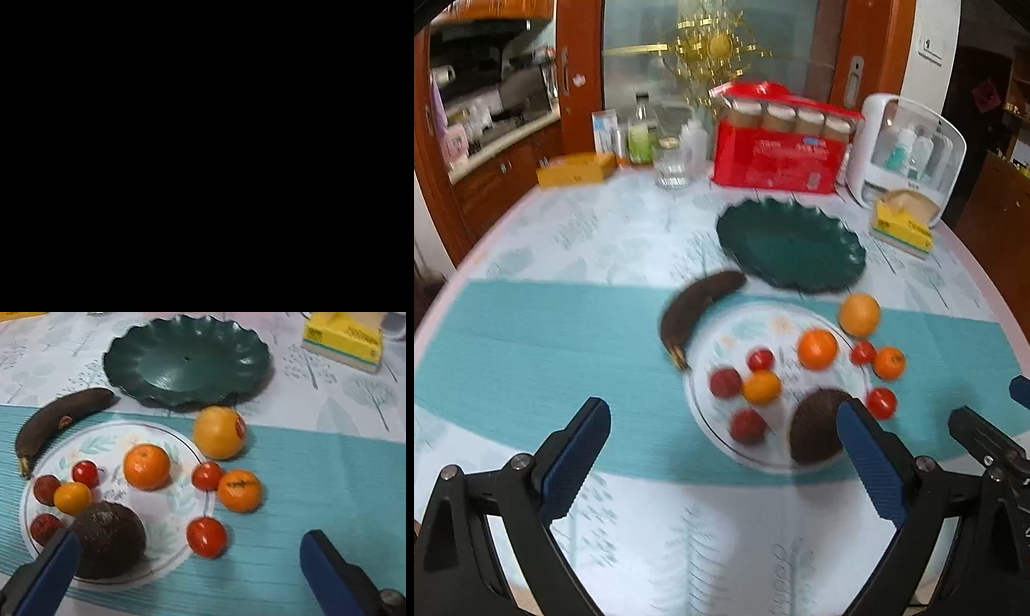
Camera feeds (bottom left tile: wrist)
<question>Can you estimate how wide the mandarin located at (240, 490) actually is?
Options: 0.5 inches | 1.6 inches | 0.9 inches | 0.3 inches</question>
<answer>1.6 inches</answer>
<question>How far is the dark avocado located at (110, 545) from where the picture was taken?
Options: 8.4 inches | 17.9 inches</question>
<answer>8.4 inches</answer>
<question>Pick the farther one: the yellow tissue box located at (347, 336) or the mandarin located at (240, 490).
Options: the mandarin | the yellow tissue box</question>
<answer>the yellow tissue box</answer>
